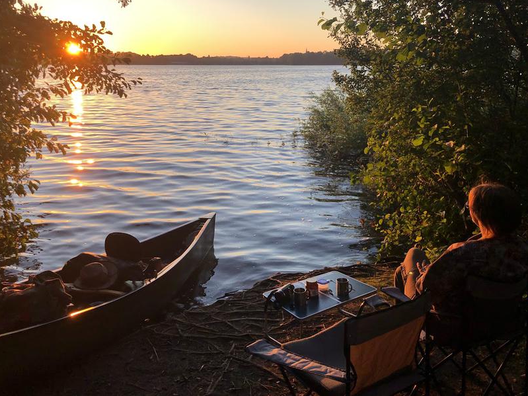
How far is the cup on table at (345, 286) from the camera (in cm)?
568.4
